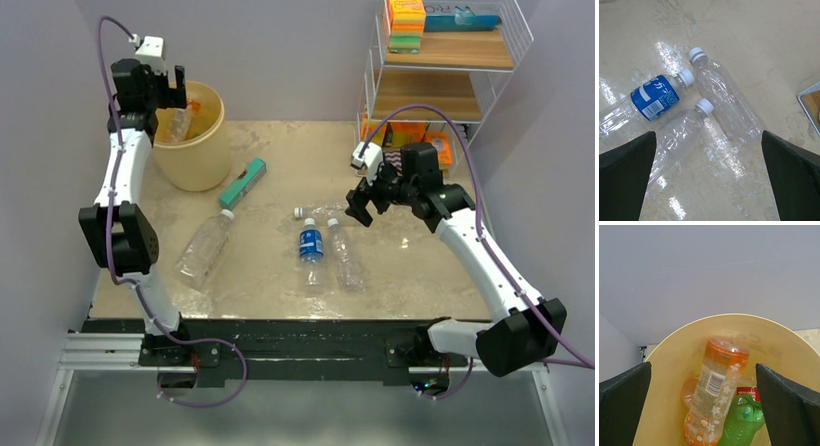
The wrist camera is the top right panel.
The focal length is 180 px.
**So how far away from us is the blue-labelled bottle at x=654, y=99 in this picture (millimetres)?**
311 mm, roughly.

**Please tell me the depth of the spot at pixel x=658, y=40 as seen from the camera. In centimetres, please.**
Approximately 38.8 cm.

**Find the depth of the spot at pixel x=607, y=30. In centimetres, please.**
38.0 cm from the camera.

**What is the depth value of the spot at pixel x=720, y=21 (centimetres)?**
The depth is 40.8 cm.

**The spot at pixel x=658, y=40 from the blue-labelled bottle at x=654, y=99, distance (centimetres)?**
Roughly 15.2 cm in a straight line.

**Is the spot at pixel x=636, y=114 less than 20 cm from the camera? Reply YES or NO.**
NO

